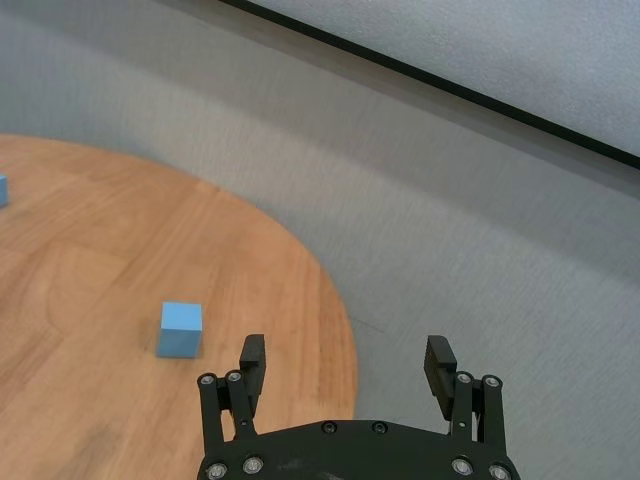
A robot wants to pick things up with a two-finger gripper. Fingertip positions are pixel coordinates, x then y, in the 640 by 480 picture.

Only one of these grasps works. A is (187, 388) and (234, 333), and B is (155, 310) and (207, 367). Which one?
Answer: B

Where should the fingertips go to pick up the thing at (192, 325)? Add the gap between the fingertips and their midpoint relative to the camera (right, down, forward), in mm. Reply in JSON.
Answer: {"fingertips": [[142, 335], [210, 339]], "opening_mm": 52, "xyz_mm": [-114, 76, 314]}

